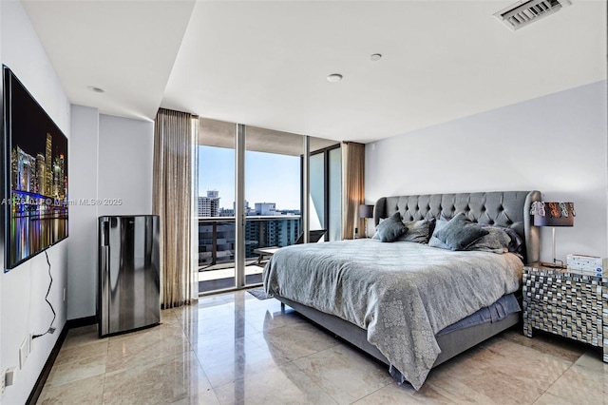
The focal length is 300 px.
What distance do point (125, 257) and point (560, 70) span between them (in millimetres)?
4503

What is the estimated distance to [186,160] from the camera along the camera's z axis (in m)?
3.86

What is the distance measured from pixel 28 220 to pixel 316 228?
4366mm

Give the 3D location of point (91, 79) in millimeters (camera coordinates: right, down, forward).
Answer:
(-1803, -1044, 2521)

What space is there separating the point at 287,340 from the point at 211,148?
2.87m

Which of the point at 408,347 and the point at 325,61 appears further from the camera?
the point at 325,61

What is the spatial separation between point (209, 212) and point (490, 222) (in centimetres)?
374

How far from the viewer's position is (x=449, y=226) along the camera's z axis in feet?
11.5

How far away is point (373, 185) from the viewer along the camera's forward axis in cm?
554

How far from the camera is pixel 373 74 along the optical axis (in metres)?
2.80

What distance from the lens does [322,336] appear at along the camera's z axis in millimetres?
2852

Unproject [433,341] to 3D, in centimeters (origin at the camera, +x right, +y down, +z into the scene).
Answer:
(87, 93, 199)

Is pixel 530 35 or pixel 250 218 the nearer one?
pixel 530 35

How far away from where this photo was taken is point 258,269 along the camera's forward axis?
16.9 ft

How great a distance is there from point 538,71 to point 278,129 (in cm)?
322

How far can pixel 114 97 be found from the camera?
290cm

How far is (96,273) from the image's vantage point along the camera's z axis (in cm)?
323

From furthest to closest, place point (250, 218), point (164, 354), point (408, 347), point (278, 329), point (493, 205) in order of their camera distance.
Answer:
point (250, 218), point (493, 205), point (278, 329), point (164, 354), point (408, 347)

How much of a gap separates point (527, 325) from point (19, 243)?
3.84m

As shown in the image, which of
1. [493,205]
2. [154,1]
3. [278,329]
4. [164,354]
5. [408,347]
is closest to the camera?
[154,1]

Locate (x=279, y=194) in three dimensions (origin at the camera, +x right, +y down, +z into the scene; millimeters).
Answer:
(-410, -137, 5027)

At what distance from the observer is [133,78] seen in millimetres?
2516

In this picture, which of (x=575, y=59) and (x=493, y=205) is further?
(x=493, y=205)
